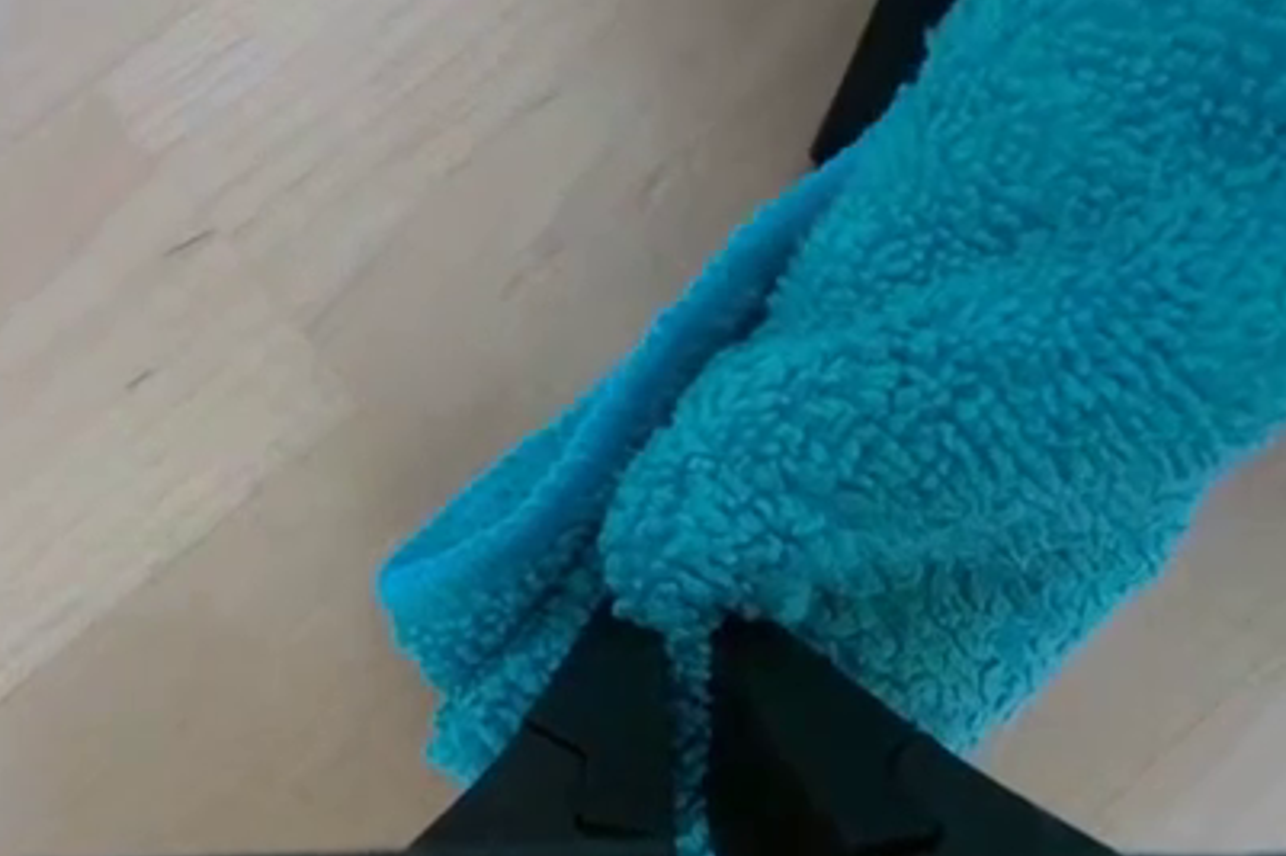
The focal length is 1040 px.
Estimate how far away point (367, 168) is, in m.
0.113
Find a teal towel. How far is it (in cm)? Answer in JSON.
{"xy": [899, 450], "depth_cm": 9.4}
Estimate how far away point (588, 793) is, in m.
0.065
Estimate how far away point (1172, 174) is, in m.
0.094
